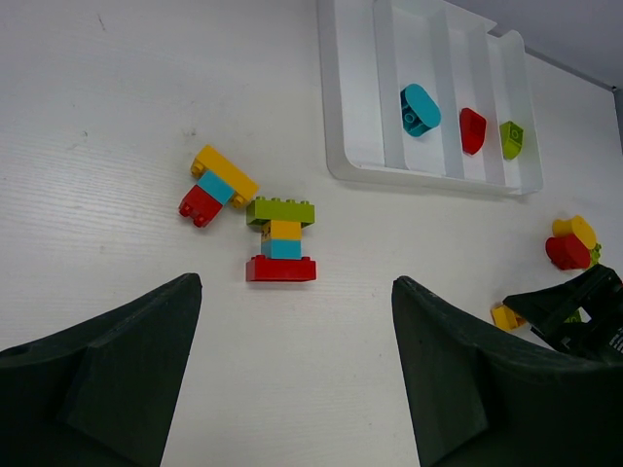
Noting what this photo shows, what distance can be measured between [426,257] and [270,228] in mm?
220

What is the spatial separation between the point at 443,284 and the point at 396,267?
0.075m

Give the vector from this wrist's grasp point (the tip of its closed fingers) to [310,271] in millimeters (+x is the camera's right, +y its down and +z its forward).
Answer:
(8, 15, 223)

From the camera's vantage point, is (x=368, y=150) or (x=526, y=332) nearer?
(x=368, y=150)

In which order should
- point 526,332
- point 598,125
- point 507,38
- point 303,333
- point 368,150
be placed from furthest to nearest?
point 598,125, point 507,38, point 526,332, point 368,150, point 303,333

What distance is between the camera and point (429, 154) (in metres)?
0.509

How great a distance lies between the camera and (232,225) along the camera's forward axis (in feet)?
1.246

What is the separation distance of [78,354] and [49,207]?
30.2 centimetres

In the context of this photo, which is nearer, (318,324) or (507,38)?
(318,324)

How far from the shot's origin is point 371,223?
0.451m

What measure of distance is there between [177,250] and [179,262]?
0.036 ft

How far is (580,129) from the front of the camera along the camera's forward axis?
0.686 metres

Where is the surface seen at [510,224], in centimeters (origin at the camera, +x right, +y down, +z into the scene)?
(30.0, -2.3, 55.8)

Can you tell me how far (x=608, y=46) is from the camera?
66.5 centimetres

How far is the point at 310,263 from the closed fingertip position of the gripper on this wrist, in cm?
22.5

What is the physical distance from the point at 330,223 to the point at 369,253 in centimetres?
6.0

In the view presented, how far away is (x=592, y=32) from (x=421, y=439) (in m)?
0.800

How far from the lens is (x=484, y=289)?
51.2 centimetres

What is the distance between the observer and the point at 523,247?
56.1cm

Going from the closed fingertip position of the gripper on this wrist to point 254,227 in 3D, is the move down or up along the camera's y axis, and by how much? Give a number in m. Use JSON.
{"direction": "up", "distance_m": 0.030}

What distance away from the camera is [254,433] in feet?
1.165

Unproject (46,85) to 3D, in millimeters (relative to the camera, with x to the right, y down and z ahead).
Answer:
(-229, -136, 330)

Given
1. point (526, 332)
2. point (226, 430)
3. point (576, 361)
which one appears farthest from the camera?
point (526, 332)

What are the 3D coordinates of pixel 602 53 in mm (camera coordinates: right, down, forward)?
(535, -338, 684)

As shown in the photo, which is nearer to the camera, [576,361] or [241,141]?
[576,361]

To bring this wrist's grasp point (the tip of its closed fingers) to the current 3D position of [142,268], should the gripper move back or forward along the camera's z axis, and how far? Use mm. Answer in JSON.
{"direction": "forward", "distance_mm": 189}

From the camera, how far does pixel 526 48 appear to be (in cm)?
66.2
